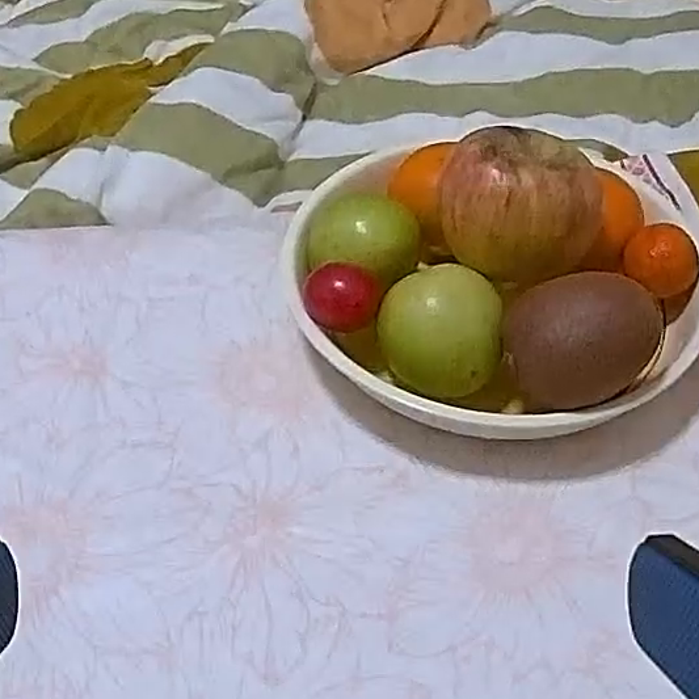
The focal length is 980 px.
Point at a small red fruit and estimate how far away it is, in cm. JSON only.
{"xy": [342, 295], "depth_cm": 40.9}
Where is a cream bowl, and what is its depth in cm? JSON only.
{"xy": [677, 361], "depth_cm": 39.1}
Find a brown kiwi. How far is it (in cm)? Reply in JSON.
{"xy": [581, 341], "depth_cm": 36.6}
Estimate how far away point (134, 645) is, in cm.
34.3
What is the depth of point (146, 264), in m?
0.50
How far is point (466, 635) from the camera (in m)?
0.34
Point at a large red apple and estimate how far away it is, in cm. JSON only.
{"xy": [519, 203], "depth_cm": 38.3}
